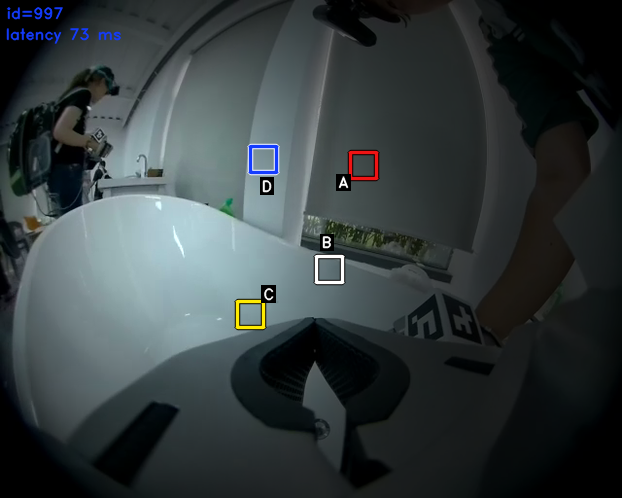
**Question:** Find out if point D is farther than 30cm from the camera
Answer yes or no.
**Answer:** Yes

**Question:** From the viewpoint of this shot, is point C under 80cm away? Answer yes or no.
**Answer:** Yes

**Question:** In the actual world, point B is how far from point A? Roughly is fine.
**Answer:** 43cm

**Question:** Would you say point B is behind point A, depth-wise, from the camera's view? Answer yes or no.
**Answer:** No

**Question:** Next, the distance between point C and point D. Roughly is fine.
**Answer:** 57cm

